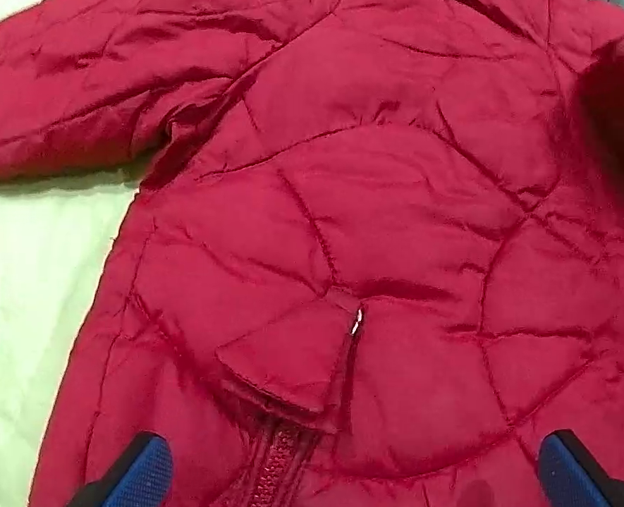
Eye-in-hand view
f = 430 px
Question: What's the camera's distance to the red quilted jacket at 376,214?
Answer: I'd say 18.2 cm.

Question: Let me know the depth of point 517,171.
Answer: Estimated at 21.1 cm.

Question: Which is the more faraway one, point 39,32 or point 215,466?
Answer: That's point 39,32.

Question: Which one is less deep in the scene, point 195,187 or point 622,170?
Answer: That would be point 195,187.

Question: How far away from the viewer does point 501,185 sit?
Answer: Approximately 20.4 cm.

